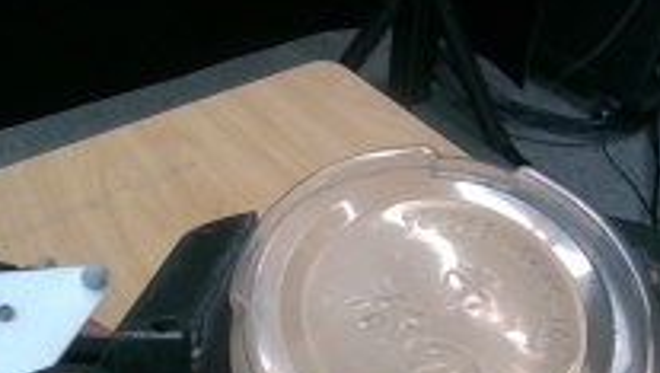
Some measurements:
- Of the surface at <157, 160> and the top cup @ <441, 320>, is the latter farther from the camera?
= No
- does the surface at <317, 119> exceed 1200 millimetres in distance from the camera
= No
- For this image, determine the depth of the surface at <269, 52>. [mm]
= 1765
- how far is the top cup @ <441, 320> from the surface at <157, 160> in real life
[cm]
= 50.0
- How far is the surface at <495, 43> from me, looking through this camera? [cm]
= 160.2
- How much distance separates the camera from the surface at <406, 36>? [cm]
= 161.8
